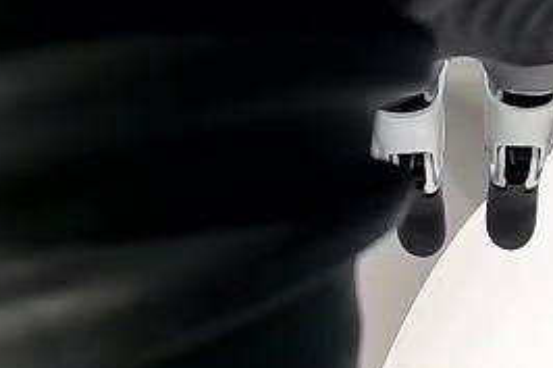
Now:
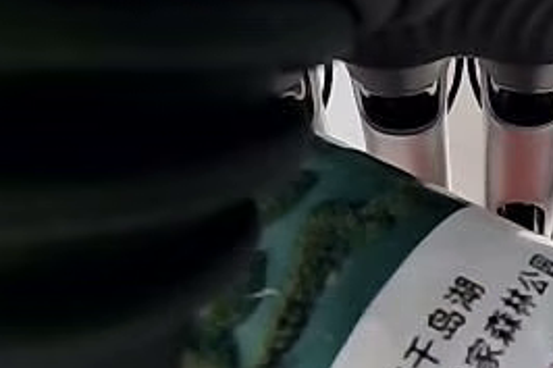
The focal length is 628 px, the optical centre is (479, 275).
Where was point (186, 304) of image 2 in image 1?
on the gripper
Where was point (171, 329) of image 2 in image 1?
on the gripper
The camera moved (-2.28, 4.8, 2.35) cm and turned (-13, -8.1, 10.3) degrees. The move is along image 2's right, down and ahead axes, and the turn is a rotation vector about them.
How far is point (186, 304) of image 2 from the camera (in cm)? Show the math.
In image 1: it moves with the camera, so can't triangulate
Estimated depth ≈ 5.8 cm
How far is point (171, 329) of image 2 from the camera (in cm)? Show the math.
In image 1: it moves with the camera, so can't triangulate
Estimated depth ≈ 5.9 cm
